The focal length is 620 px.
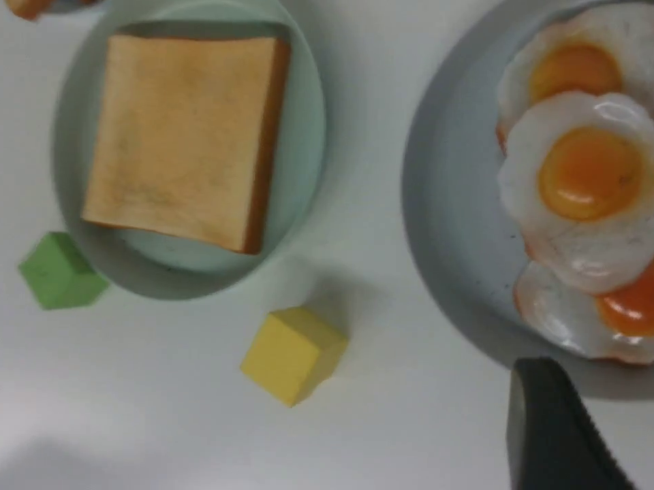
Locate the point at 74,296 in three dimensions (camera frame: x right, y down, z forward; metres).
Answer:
(-0.151, 0.031, 0.382)

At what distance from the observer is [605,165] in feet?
0.823

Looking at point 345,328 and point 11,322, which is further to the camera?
point 11,322

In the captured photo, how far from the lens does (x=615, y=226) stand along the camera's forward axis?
9.92 inches

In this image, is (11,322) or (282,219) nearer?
(282,219)

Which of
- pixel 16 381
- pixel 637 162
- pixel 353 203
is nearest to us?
pixel 637 162

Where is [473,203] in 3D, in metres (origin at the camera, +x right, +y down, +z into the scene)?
(0.071, -0.020, 0.295)

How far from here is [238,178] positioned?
335mm

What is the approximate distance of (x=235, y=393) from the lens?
0.359 m

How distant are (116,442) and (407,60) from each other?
29.0 centimetres

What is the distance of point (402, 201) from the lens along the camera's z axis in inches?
11.51

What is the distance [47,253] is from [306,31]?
0.198 metres

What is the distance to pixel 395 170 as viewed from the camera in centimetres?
31.7

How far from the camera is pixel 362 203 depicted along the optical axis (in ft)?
1.067

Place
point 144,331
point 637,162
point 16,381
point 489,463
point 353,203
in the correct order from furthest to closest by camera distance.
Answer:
point 16,381 → point 144,331 → point 353,203 → point 489,463 → point 637,162

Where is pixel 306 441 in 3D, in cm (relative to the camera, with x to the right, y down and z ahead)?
(-1.1, 10.8, 33.9)

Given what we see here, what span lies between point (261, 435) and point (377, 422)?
0.071 metres

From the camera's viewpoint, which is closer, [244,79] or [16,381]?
[244,79]

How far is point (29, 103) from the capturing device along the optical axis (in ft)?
1.411

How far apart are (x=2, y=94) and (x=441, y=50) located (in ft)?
1.013

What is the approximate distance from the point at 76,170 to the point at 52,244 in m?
0.054

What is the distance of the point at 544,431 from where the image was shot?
3.25 inches

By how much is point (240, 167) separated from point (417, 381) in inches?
5.76
